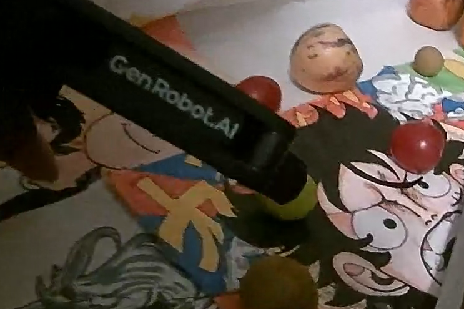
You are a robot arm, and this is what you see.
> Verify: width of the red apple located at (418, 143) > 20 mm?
yes
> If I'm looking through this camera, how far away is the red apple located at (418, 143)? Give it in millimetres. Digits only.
259
